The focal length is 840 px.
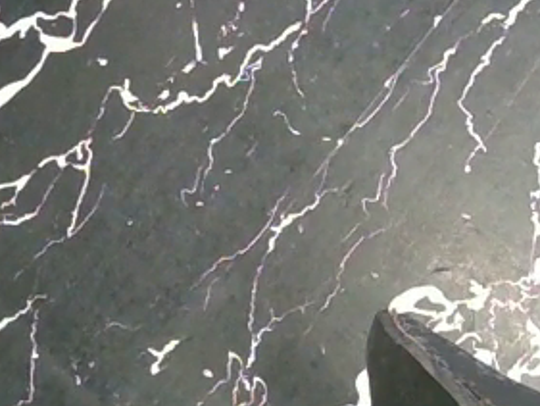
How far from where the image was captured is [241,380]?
0.312 meters

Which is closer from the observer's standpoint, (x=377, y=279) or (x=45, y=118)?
(x=377, y=279)

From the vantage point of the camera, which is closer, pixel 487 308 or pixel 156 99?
pixel 487 308

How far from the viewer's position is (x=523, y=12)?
32.2cm

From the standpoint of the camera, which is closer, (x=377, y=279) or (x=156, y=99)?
(x=377, y=279)

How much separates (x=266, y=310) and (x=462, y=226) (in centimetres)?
7.8

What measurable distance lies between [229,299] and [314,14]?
11.7 centimetres

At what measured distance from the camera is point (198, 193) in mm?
330

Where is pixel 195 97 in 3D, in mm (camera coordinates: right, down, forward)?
(-31, -42, 338)

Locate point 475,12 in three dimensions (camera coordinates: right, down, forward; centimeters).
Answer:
(7.7, -7.1, 32.5)

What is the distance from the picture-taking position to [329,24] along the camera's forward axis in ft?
1.098

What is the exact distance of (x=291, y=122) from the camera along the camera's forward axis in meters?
0.329

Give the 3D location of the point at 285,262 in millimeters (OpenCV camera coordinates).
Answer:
(5, 23, 318)

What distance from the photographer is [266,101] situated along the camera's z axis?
13.09 inches

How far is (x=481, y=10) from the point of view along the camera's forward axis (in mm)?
325

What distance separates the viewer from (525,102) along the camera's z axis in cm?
31.5

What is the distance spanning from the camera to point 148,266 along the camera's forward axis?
32.7cm

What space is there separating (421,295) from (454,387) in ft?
0.671

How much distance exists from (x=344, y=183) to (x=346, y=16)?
6.7 cm

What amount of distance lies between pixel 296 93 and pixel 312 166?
30mm

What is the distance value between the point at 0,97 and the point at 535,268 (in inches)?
8.92
